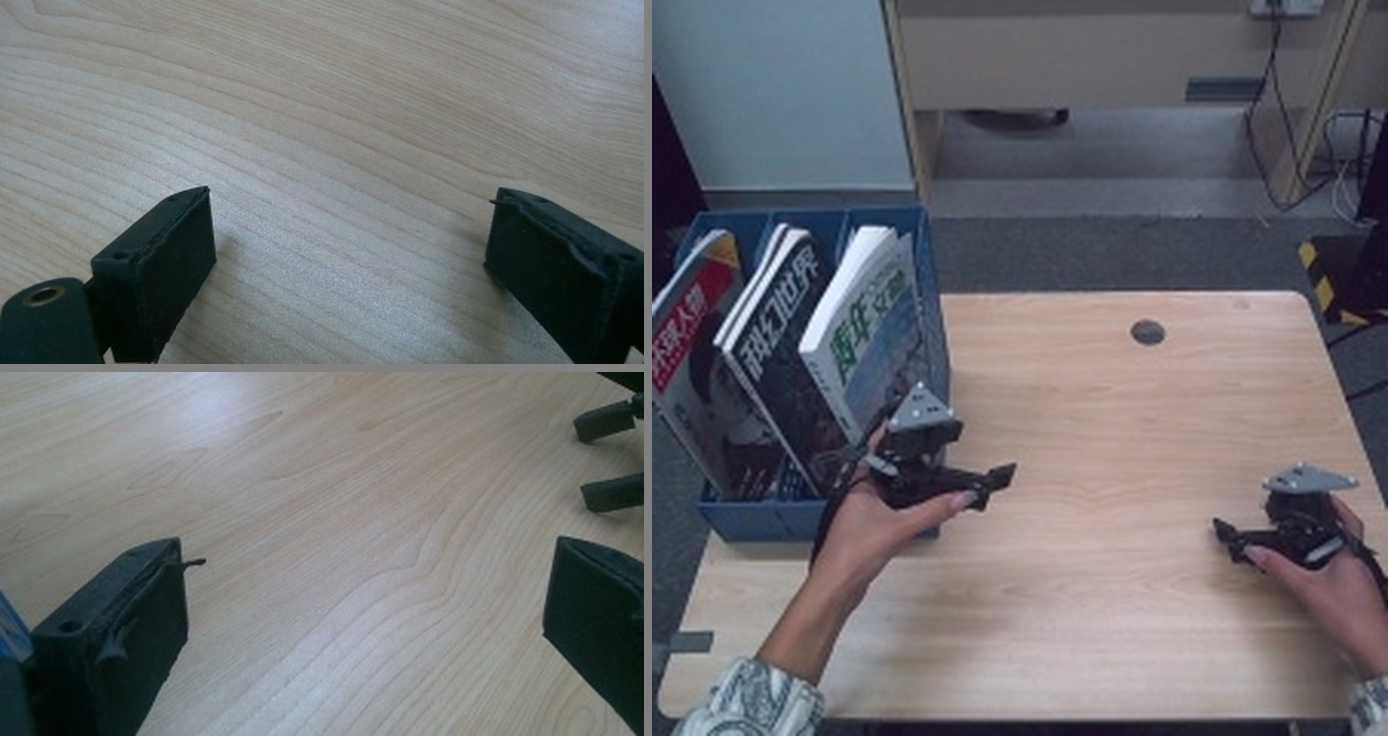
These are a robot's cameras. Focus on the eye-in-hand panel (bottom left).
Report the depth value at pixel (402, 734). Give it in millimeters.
214

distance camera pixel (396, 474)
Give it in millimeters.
319

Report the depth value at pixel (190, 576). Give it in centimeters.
24.9

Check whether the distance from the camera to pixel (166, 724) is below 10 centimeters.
No

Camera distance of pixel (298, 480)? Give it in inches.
11.9

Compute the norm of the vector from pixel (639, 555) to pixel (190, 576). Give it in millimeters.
297

